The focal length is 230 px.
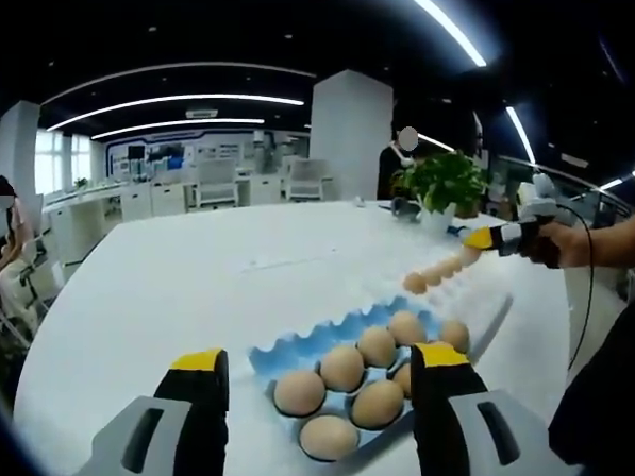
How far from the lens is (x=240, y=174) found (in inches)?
111.50

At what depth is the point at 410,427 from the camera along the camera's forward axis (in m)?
0.142

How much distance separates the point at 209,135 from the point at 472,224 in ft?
22.205

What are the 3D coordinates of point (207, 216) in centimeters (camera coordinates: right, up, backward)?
(-44.7, 9.2, -84.5)

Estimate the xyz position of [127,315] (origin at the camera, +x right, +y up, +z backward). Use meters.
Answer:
(-0.302, -0.119, -0.247)

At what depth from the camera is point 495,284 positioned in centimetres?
40.2

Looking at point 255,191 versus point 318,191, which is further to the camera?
point 318,191

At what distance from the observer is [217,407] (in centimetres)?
5.9

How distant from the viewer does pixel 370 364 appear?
0.621 feet

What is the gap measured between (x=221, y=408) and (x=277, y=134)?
6.841 m

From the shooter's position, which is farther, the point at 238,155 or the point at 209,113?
the point at 238,155

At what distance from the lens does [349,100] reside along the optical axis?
2.867 metres

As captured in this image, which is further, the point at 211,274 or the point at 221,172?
the point at 221,172

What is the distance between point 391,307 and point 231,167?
2.390 m

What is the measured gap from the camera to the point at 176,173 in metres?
2.115

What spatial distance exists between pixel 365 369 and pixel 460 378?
0.138 meters

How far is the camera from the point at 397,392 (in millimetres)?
143

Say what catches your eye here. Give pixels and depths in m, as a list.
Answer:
- blue egg tray (287, 353): 0.217 m
